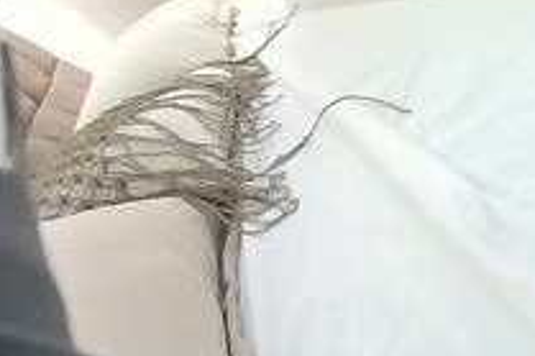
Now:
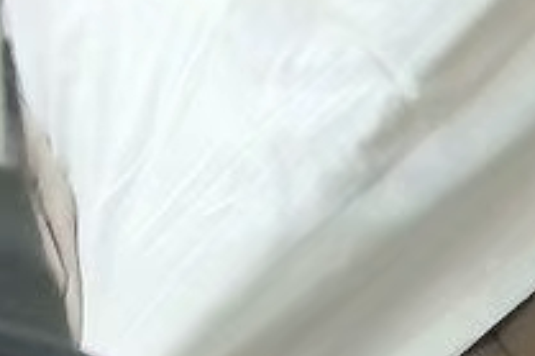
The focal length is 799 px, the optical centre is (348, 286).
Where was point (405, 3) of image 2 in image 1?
out of view
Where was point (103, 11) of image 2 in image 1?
[334, 294]
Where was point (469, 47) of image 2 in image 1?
out of view
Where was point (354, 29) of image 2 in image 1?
out of view
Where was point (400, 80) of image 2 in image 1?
out of view
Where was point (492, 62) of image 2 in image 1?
out of view
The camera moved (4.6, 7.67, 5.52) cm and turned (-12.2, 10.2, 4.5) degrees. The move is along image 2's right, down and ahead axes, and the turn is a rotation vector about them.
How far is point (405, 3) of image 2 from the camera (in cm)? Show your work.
Match in image 1: out of view, so can't triangulate
Depth ≈ 41.9 cm
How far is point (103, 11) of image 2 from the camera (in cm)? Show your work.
Match in image 1: (334, 294)
Lens distortion: too large to triangulate
Depth ≈ 63.8 cm
